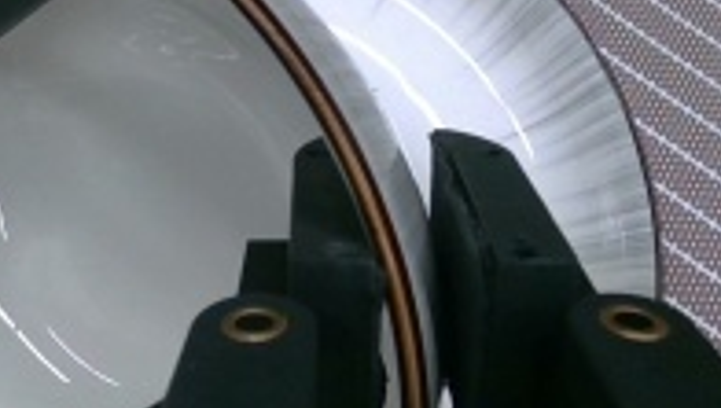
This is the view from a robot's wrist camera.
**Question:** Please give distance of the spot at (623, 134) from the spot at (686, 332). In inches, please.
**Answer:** 4.6

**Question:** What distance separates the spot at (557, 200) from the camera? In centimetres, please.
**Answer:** 18.9

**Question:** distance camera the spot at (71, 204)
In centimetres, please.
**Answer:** 13.6

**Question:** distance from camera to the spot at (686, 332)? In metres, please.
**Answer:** 0.069

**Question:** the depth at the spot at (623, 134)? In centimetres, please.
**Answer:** 17.8

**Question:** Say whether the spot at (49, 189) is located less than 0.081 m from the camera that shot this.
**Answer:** no

